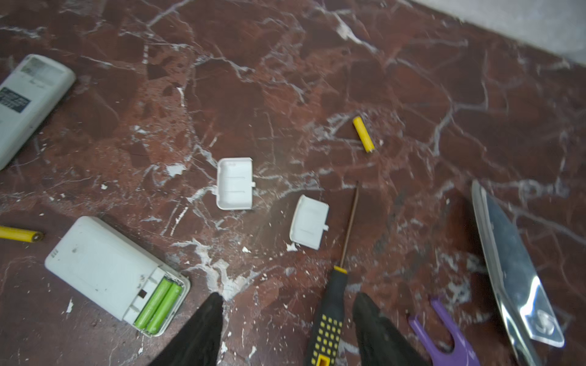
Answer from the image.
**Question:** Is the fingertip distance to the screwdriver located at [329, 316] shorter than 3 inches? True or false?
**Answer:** False.

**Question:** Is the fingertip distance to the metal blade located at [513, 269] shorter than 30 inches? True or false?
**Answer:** True.

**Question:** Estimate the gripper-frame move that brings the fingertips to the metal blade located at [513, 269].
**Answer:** 9.3 inches to the right, then 3.1 inches down, then 3.5 inches forward.

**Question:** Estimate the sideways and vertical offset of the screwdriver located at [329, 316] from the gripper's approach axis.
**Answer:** 1.7 inches to the right, then 4.1 inches down.

